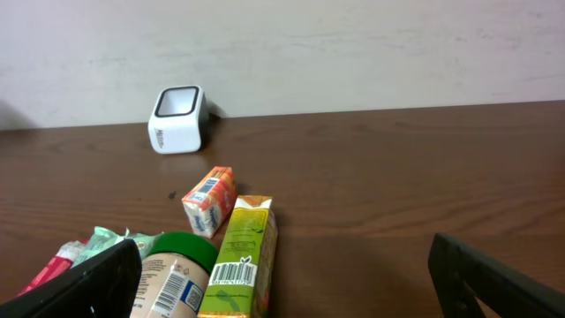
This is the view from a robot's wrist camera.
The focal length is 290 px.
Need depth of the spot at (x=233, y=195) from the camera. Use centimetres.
35.8 cm
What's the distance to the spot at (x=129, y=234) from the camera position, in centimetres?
33.0 cm
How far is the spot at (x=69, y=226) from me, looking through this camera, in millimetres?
366 mm
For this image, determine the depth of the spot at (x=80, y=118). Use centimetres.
65.9 cm
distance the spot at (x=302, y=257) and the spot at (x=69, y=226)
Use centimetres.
30.4 cm
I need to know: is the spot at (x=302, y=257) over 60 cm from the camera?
No
